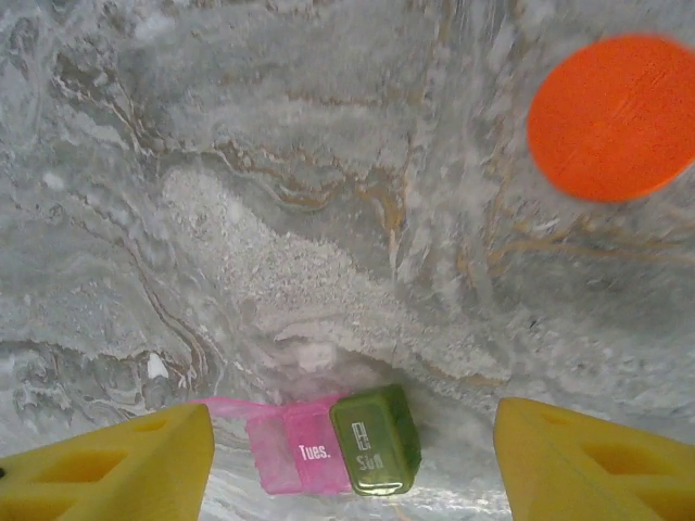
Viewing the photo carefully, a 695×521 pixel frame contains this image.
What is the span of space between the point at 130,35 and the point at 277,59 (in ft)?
0.42

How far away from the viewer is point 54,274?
34.5 cm

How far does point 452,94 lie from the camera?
0.17m

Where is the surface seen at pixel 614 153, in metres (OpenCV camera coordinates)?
(0.083, -0.034, 0.131)

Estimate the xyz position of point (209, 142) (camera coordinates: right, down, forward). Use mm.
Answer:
(-82, -69, 246)

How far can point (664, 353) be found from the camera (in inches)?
5.67

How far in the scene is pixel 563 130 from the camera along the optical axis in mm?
138

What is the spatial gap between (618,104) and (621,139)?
0.035 ft

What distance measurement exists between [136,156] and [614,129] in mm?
272

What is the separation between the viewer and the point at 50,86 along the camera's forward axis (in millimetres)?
330

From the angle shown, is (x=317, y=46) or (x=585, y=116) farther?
(x=317, y=46)

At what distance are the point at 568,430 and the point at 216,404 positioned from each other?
8.89 inches

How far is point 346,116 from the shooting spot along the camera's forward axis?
0.20 meters

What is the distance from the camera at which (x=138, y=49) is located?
0.897 feet

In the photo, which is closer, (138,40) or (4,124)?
(138,40)

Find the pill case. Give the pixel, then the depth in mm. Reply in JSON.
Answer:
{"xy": [337, 443], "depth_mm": 187}

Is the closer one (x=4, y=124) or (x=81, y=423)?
(x=81, y=423)

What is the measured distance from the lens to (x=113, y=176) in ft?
0.97
